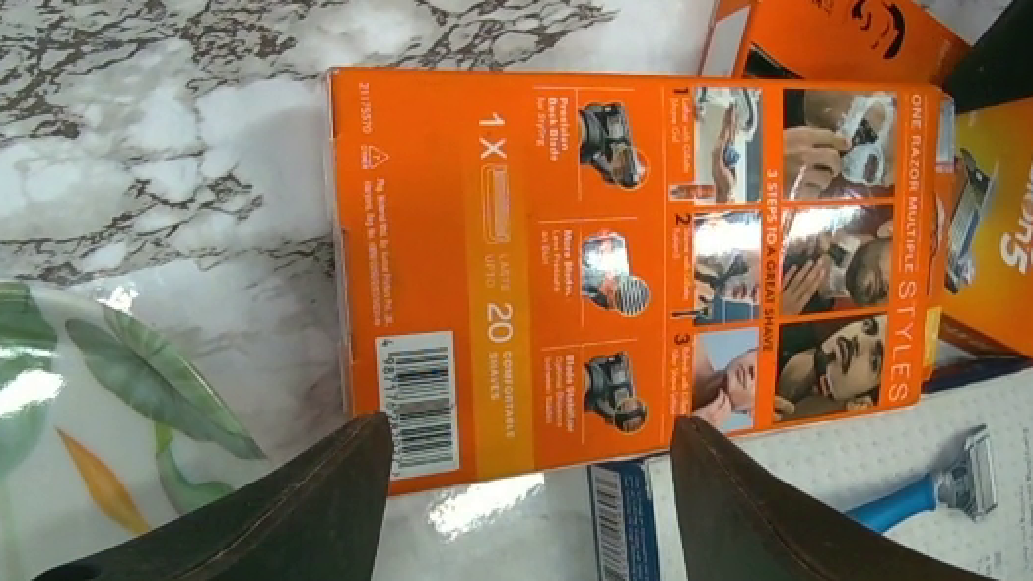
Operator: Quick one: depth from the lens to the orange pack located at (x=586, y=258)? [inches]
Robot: 7.5
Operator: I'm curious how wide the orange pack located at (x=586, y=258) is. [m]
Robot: 0.097
